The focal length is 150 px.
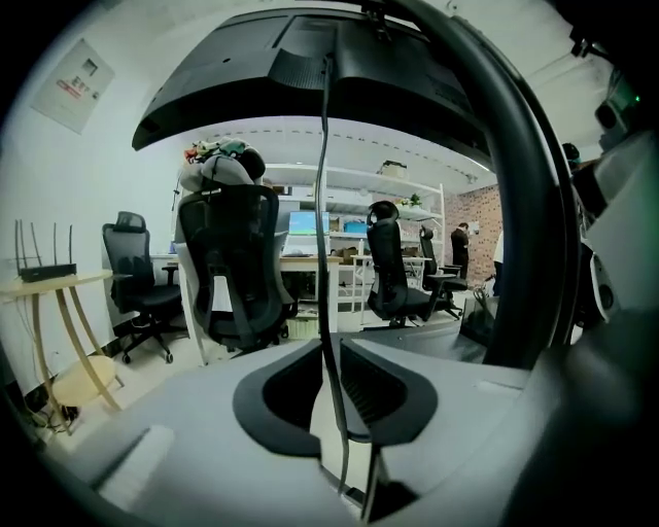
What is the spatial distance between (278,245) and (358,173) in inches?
68.80

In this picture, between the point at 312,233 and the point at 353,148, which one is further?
the point at 353,148

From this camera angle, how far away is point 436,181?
2.88 m

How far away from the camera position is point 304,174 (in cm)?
204.3

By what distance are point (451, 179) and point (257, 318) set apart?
4371 mm

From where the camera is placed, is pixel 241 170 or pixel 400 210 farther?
pixel 400 210

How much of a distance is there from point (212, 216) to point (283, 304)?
1.724ft

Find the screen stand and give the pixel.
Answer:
[520,207]

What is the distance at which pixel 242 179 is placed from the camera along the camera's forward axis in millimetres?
507

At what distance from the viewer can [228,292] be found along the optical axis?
58.6 cm

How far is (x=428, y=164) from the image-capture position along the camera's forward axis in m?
2.50

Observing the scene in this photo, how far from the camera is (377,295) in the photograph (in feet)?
3.64

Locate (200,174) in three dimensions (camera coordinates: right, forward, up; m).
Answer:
(-0.482, 0.430, 0.334)

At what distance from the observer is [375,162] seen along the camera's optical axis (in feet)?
8.42

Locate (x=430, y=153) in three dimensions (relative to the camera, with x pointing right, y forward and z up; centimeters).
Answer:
(192.3, 227.6, 209.6)

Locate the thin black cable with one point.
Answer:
(319, 208)

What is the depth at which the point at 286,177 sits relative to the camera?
82.30 inches

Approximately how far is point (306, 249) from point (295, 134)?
215.7 cm
